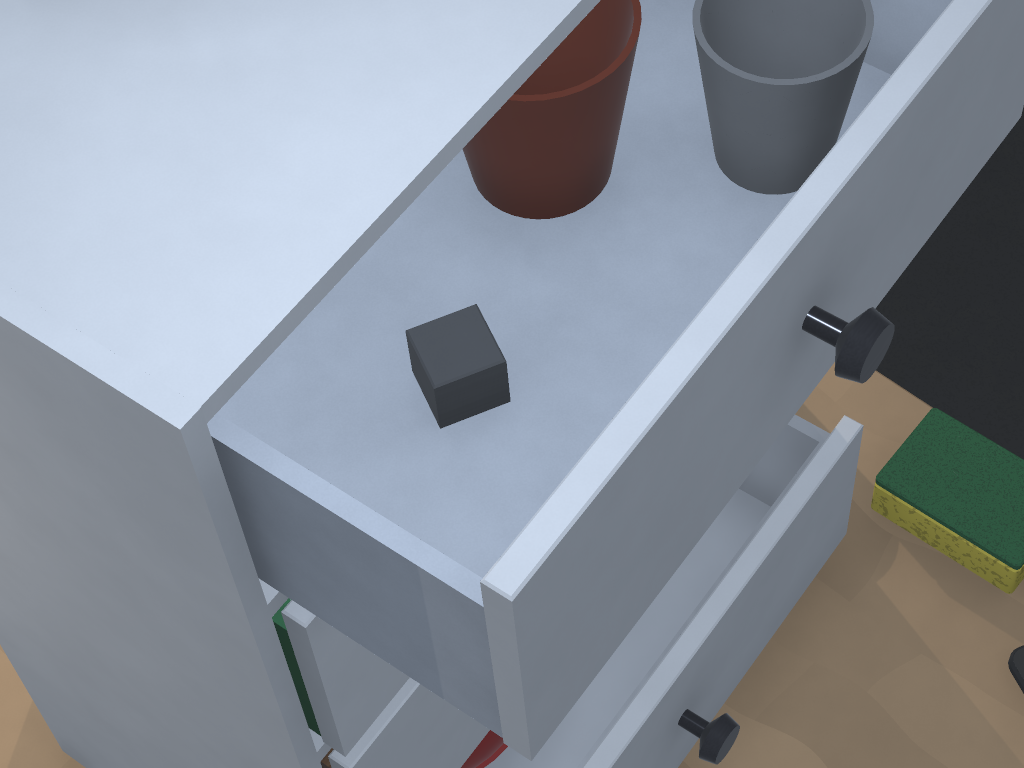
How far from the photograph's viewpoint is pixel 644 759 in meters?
1.06

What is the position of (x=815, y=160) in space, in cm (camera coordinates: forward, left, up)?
(82.9, -12.3, 9.0)

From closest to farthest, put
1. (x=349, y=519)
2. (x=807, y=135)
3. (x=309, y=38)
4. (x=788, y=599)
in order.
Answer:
(x=349, y=519) < (x=309, y=38) < (x=807, y=135) < (x=788, y=599)

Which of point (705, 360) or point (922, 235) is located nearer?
point (705, 360)

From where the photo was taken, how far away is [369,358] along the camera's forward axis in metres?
0.81

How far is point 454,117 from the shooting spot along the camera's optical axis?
704 millimetres

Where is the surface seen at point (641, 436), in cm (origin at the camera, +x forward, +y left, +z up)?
(64.3, -4.1, -1.6)

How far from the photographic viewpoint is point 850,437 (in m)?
1.11

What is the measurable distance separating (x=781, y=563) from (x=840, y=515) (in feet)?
0.27

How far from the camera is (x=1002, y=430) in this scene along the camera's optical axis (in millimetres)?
2282

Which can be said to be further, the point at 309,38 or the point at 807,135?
the point at 807,135

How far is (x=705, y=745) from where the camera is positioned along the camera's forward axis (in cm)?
106.9

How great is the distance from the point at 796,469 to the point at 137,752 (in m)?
0.40

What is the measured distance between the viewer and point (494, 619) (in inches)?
24.96

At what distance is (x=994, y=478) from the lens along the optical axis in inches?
47.23

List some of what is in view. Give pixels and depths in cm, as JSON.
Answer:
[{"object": "sponge", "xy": [958, 497], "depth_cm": 119.4}]

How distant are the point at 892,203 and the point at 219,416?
26.1cm

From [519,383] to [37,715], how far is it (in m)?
0.52
